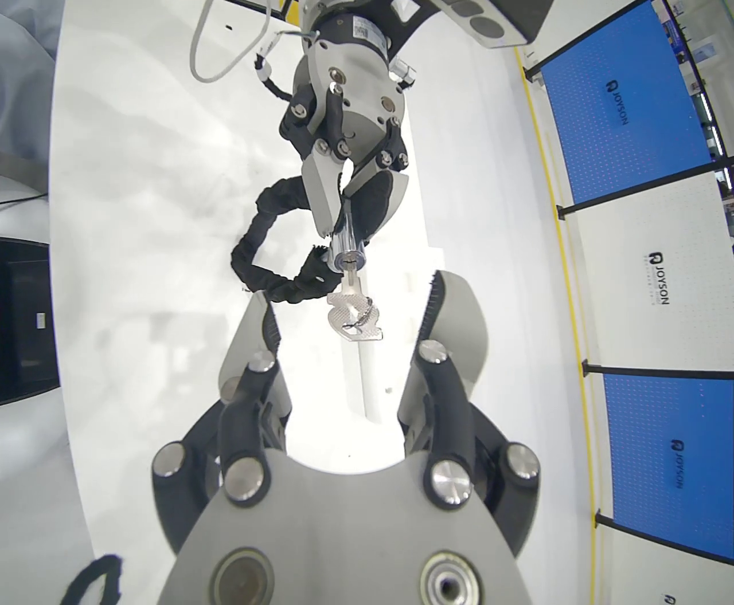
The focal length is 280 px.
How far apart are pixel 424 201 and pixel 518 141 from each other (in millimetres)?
1466

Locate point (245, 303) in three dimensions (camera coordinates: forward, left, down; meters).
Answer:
(0.394, 0.164, 0.020)

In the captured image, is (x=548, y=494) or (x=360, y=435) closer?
(x=360, y=435)

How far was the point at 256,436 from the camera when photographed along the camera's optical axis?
2.53 inches

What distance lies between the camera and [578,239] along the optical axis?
240.8 centimetres

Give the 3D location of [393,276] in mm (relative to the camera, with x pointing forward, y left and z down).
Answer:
(509, -65, -25)

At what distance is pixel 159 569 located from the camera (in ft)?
0.971

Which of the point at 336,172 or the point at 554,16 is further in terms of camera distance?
the point at 554,16

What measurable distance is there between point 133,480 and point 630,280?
314.1 cm

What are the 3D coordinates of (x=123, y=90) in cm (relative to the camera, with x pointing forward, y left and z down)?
(32.9, 30.7, -26.3)

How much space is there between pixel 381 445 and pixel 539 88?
11.460ft

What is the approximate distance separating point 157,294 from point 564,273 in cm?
302.9

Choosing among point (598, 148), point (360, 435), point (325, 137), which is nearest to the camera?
point (325, 137)

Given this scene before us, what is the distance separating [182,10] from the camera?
37.3 cm

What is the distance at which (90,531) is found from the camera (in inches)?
10.52

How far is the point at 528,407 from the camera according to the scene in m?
1.866

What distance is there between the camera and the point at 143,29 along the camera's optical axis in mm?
344

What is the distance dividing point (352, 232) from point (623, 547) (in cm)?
391.9

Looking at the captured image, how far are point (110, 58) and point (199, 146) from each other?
154 millimetres

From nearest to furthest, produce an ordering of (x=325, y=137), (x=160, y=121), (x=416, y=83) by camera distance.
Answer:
1. (x=325, y=137)
2. (x=160, y=121)
3. (x=416, y=83)

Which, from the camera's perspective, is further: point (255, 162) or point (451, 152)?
point (451, 152)

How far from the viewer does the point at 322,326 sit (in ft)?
1.499

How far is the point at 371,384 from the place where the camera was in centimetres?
45.3
